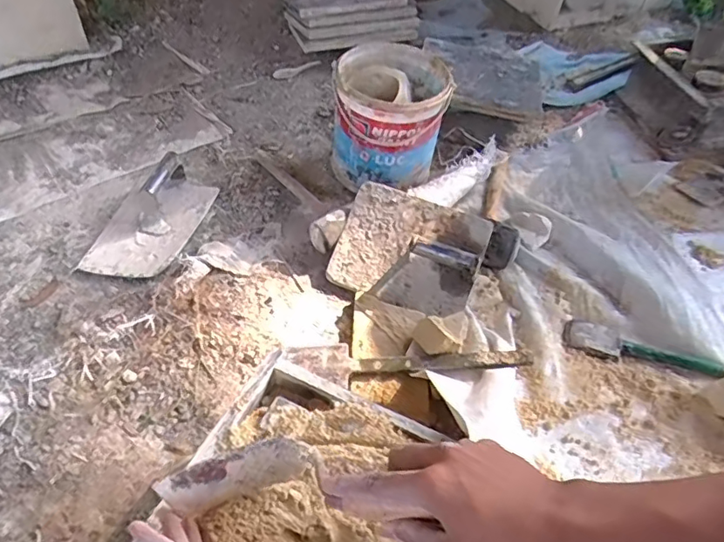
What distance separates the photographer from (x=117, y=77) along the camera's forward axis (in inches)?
45.67

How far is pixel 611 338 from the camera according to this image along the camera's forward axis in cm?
78.1

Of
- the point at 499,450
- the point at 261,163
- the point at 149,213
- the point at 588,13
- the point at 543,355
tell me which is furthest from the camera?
the point at 588,13

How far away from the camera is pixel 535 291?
0.838 metres

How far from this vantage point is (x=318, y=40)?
1.137m

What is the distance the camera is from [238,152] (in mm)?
1003

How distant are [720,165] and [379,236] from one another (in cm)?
75.9

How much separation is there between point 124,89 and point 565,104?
3.030ft

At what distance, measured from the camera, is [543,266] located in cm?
86.4

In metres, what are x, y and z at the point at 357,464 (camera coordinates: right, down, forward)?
(-0.004, 0.176, 0.497)

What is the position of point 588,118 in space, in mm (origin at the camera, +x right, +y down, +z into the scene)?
(451, -303, 1088)

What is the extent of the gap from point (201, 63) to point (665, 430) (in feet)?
3.599

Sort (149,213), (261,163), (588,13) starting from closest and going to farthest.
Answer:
(149,213)
(261,163)
(588,13)

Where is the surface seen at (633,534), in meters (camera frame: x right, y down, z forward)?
(0.164, 0.159, 0.330)

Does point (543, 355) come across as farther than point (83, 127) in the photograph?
No

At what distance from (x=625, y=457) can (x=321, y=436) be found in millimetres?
398

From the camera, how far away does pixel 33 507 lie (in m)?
0.591

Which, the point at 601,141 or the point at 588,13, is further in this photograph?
the point at 588,13

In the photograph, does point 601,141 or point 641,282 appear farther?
point 601,141

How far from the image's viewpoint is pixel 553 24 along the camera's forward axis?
1.340 metres

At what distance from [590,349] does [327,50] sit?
0.801 m

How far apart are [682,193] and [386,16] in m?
0.687

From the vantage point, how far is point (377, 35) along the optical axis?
3.749ft
